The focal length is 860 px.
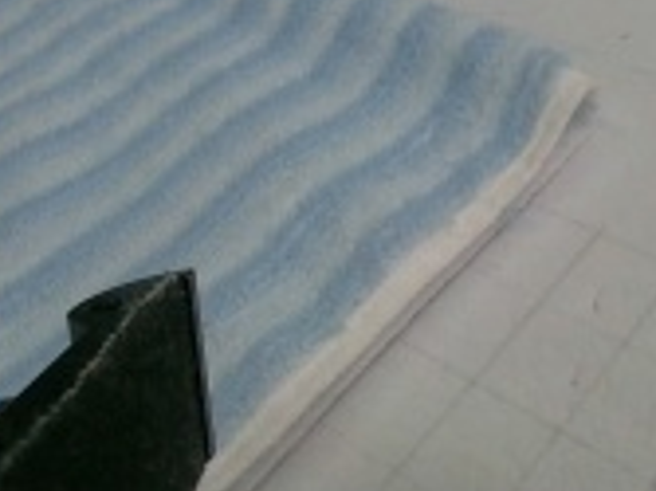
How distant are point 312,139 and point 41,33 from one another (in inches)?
4.17

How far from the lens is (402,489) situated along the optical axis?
149 millimetres

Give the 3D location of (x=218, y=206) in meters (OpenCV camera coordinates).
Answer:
(-0.025, -0.009, 0.205)

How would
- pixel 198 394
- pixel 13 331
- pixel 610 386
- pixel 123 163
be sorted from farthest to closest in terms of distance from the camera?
pixel 123 163, pixel 13 331, pixel 610 386, pixel 198 394

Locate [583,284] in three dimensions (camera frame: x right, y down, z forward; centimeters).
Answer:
(5.4, 0.8, 17.3)

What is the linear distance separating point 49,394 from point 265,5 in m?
0.207

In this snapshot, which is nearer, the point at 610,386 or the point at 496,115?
the point at 610,386

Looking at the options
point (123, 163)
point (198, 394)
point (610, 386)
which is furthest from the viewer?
point (123, 163)

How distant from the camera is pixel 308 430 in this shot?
0.162 m

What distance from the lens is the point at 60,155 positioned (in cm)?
22.8

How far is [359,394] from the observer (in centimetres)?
16.5

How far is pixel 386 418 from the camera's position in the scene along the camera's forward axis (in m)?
0.160

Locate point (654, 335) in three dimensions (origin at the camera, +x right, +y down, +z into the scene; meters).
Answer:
(0.065, 0.018, 0.161)

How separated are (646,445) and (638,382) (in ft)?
0.045

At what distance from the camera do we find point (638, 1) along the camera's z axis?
0.795 feet

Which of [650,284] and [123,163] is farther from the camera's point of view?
[123,163]

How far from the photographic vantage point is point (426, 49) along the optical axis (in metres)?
0.235

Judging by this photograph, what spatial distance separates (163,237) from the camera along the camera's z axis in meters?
0.199

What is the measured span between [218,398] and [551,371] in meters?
0.064

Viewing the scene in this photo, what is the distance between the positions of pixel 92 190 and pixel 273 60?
0.209 ft

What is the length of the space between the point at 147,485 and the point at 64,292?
0.112 metres

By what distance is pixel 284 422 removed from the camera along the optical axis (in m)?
0.157
